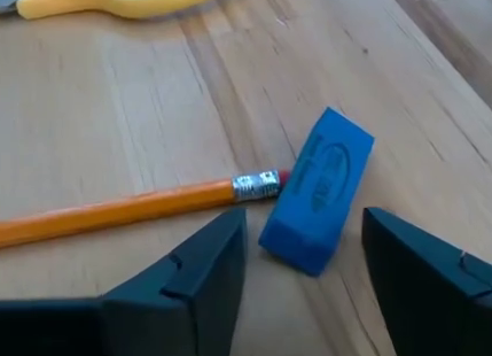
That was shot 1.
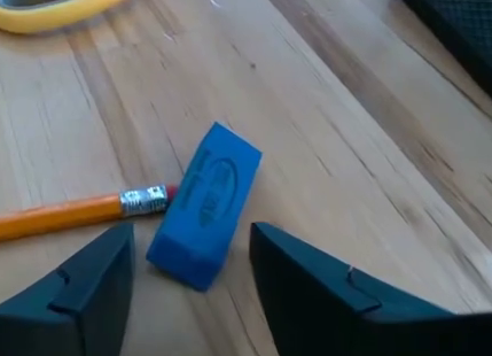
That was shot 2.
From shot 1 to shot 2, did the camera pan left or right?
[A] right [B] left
[A] right
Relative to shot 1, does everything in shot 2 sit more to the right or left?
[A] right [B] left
[B] left
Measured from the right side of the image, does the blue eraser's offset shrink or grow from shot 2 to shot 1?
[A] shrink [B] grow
[A] shrink
